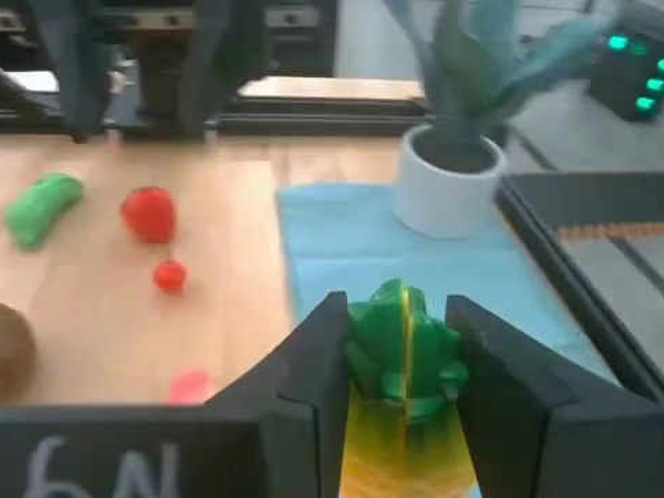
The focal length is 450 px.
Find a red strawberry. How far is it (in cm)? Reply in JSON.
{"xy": [148, 206], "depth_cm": 37.9}
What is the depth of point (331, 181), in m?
0.50
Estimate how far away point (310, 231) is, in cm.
42.5
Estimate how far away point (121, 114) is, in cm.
51.1
